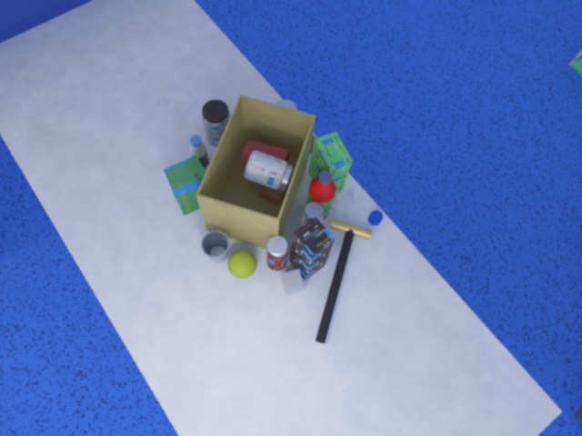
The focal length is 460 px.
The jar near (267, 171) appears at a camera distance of 1136 millimetres.
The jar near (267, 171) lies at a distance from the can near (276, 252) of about 205 millimetres.
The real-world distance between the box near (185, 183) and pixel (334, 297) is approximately 468 millimetres.
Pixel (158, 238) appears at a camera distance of 1232 millimetres.
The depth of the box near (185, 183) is 1123 millimetres.
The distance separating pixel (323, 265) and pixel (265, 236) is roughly 177 millimetres.
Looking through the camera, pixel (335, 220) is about 1253 millimetres away.
